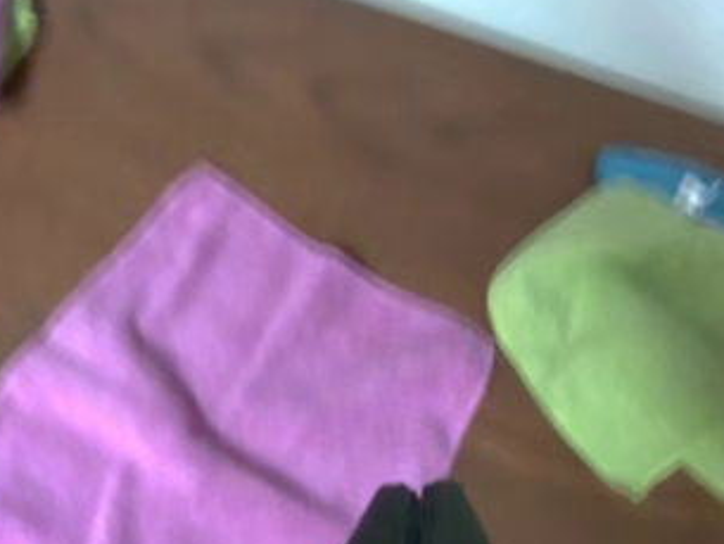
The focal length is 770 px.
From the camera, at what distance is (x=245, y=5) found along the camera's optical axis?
65.4 cm

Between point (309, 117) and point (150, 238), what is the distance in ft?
0.52

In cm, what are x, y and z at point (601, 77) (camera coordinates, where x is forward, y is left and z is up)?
(66.9, -21.4, 17.3)

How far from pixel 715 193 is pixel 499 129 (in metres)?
0.18

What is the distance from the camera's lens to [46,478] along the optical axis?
50.7 cm

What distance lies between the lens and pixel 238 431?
528 mm

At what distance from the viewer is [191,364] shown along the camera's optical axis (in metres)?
0.54

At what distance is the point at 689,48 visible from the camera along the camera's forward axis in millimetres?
637

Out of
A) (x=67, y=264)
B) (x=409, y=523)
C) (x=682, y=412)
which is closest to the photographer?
(x=409, y=523)

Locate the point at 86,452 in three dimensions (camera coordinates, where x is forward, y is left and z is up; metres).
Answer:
(0.516, 0.178, -0.117)

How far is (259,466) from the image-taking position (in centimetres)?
52.1

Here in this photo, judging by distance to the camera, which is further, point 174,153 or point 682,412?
point 174,153

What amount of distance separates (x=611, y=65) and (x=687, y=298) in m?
0.25

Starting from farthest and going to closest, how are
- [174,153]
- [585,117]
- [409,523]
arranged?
[585,117] > [174,153] > [409,523]

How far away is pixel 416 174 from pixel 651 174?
0.629 ft

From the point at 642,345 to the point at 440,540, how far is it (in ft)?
1.63

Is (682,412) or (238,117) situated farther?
(238,117)

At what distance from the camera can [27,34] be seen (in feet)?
2.00

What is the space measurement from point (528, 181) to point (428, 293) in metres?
0.13

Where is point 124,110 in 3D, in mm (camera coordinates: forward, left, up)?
(607, 182, 125)

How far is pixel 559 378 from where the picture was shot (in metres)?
0.55

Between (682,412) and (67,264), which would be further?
(67,264)

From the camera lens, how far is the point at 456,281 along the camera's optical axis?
58.2 centimetres
